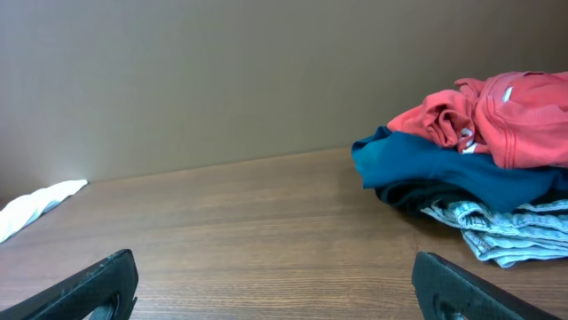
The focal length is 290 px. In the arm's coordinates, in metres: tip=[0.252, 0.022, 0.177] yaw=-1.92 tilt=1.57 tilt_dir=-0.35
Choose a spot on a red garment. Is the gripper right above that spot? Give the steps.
Red garment: pixel (501, 116)
Where the gripper would land: below the picture
Gap right in the picture ≈ 0.224 m
Gap up in the picture ≈ 0.225 m
Picture right, in the arm's axes = (cos(yaw), sin(yaw)) = (cos(-1.92), sin(-1.92)) = (-0.342, -0.940)
Picture up, in the arm's axes = (-sin(yaw), cos(yaw)) = (0.940, -0.342)
Move = gap right × picture right + gap up × picture up = 0.224 × (-0.342, -0.940) + 0.225 × (0.940, -0.342) = (0.135, -0.288) m
Target = tip + move = (0.252, 0.022) + (0.135, -0.288) = (0.387, -0.266) m
Distance to move = √(0.135² + (-0.288)²) = 0.318 m
Lined up (within 0.02 m)? 0.318 ≥ 0.02, so no
